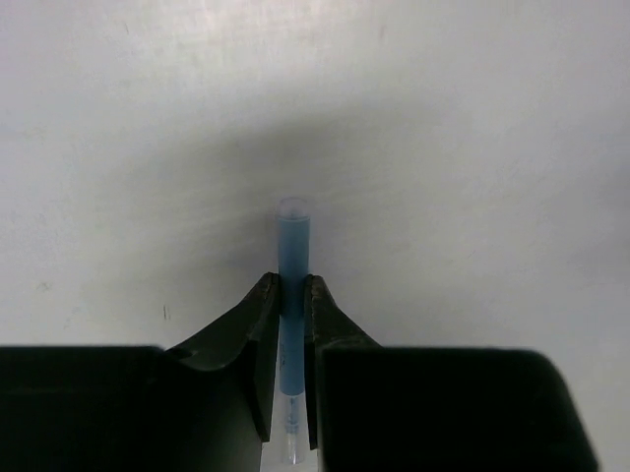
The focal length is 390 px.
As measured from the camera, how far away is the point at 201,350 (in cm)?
7.6

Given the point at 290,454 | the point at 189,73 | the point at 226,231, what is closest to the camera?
the point at 189,73

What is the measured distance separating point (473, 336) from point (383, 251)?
6.5 cm

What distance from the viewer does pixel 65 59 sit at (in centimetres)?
12.7

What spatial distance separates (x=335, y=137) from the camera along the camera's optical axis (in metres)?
0.144

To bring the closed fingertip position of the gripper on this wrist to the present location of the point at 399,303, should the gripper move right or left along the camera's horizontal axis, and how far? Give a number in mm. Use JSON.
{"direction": "right", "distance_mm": 46}

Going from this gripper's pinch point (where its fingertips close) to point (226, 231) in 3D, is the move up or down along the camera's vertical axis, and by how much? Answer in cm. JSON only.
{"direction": "up", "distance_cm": 2.0}

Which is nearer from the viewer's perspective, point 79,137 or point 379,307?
point 79,137

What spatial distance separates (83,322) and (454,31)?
18.4 centimetres

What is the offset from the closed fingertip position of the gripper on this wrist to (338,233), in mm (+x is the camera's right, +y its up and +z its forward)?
(18, 19, 8)

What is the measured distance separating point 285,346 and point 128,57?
11.8 centimetres

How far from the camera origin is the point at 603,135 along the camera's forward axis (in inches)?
5.98

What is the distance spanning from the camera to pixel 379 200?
0.505 ft

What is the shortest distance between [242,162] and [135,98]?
42 mm

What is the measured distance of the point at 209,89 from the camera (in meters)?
0.134

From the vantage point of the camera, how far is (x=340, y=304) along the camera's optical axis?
16.9cm

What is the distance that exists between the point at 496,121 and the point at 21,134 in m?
0.174

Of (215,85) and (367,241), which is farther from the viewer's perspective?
(367,241)

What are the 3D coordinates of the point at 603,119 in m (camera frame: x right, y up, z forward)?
(0.116, 0.047, 0.150)

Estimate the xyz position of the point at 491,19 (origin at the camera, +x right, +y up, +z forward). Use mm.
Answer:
(65, 77, 134)

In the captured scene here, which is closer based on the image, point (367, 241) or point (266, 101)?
point (266, 101)

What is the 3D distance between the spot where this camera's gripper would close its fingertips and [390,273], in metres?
0.044

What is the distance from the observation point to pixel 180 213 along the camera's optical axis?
149 millimetres

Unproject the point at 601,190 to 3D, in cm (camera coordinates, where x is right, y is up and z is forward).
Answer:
(12.3, 2.1, 16.0)

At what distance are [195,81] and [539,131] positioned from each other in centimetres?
13.1

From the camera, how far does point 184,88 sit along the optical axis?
0.134m

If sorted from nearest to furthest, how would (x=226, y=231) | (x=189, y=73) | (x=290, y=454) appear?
(x=189, y=73)
(x=226, y=231)
(x=290, y=454)
